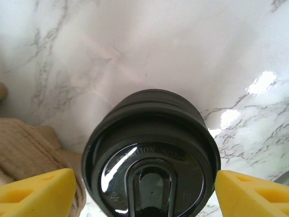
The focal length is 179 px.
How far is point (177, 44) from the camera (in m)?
0.135
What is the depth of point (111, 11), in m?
0.138
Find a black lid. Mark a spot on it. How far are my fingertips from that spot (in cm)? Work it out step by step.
Where the fingertips would meet: pixel (145, 177), depth ~ 9.3 cm
Black lid: pixel (149, 145), depth ~ 9.5 cm
Forward = object depth - fingertip depth = 9.5 - 9.3 = 0.2 cm
Right of the fingertips ~ 0.2 cm
Down from the fingertips ~ -1.7 cm
Straight-line distance = sqrt(forward**2 + right**2 + down**2) = sqrt(0.2**2 + 0.2**2 + (-1.7)**2) = 1.7 cm
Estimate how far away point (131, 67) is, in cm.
14.7
